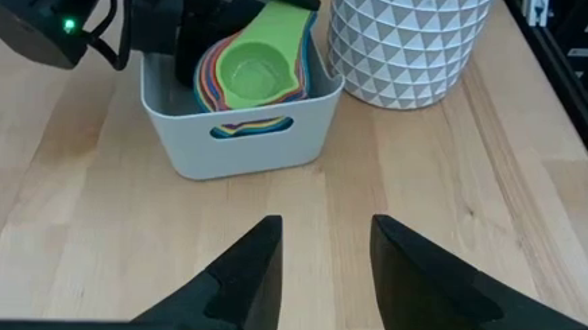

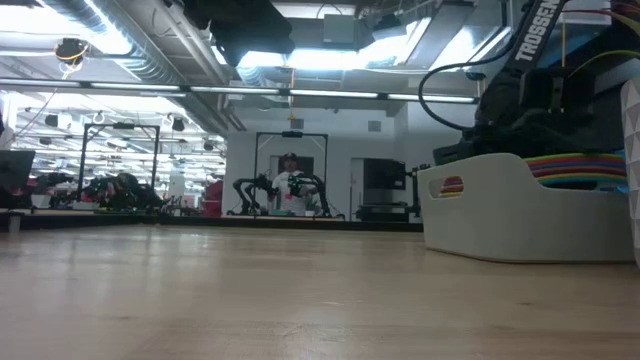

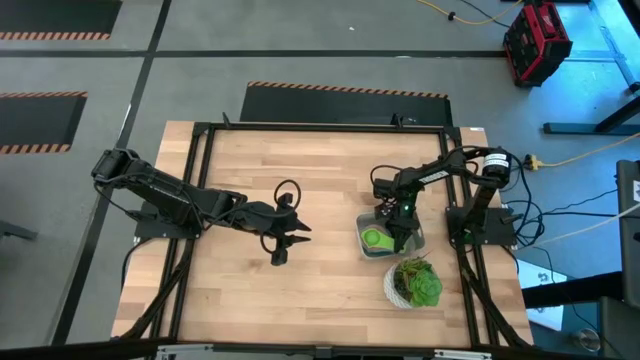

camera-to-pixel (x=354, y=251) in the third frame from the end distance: 31.5 cm
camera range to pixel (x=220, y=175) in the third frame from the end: 33.9 cm
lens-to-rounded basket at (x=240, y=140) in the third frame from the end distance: 30.6 cm
